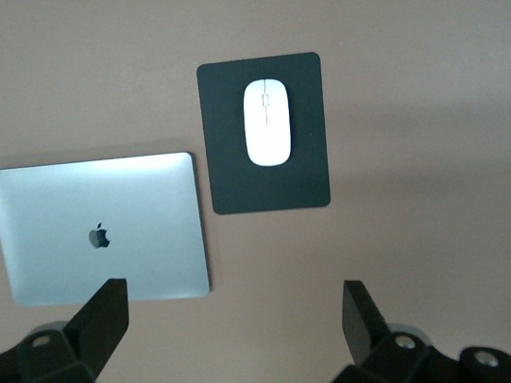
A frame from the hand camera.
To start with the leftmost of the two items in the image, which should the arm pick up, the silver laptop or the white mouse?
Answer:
The silver laptop.
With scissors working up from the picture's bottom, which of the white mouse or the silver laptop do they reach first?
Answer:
The silver laptop.
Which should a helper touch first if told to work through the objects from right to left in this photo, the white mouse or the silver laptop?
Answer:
The white mouse.
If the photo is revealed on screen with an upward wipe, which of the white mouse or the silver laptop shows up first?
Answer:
The silver laptop.
